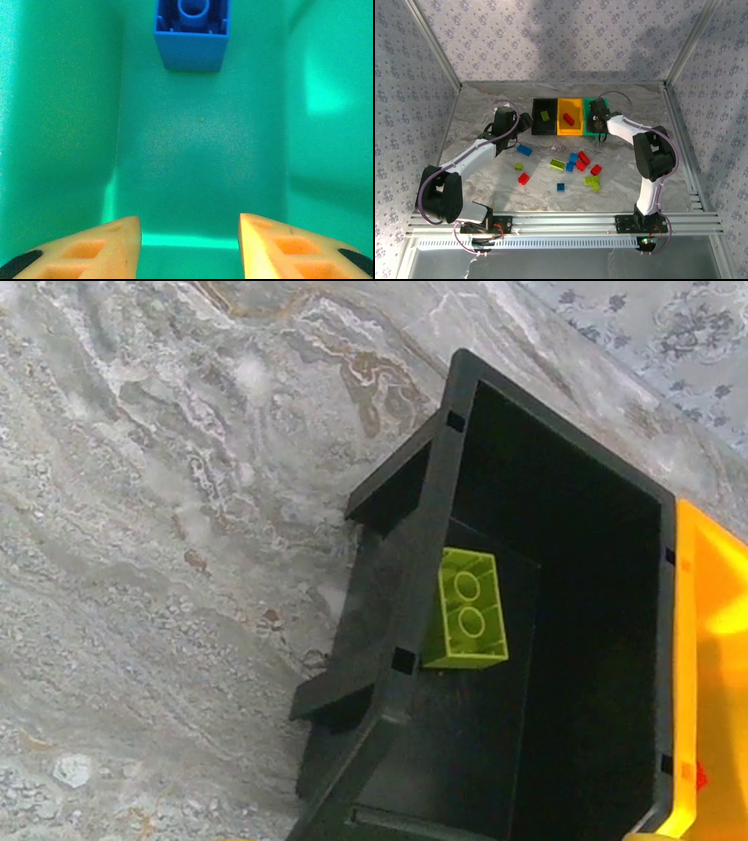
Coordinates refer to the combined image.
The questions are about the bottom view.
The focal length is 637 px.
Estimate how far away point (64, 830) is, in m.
0.190
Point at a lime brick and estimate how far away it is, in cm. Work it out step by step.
Location: (464, 609)
Endpoints: (464, 549), (464, 668)
Size in pixels = 668 - 549 = 119 px
Actual size ~ 5.0 cm
Depth = focal length * actual size / size in pixels = 637 * 5.0 / 119 = 26.8 cm
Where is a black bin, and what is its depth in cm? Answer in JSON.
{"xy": [551, 648], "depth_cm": 30.0}
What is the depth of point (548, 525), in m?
0.292
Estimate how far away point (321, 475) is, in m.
0.275
